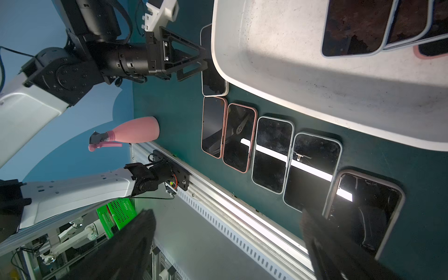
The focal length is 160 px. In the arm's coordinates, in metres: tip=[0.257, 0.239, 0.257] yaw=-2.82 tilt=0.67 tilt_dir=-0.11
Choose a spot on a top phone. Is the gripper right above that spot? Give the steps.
Top phone: at (356, 26)
Going straight down, the gripper lands at: (302, 140)
Offset right in the picture ≈ 0.054 m
Offset up in the picture ≈ 0.160 m
Picture right, in the arm's axes = (cos(yaw), sin(yaw)) = (cos(-2.82), sin(-2.82)) = (-0.949, -0.316)
Picture up, in the arm's axes = (-sin(yaw), cos(yaw)) = (0.316, -0.949)
Move = offset right × picture right + offset up × picture up = 0.054 × (-0.949, -0.316) + 0.160 × (0.316, -0.949) = (-0.001, -0.169) m
Goal = tip + move = (0.257, 0.239) + (-0.001, -0.169) = (0.256, 0.070) m
Distance to move = √((-0.001)² + (-0.169)²) = 0.169 m
Lined up (within 0.02 m)? 0.169 ≥ 0.02, so no
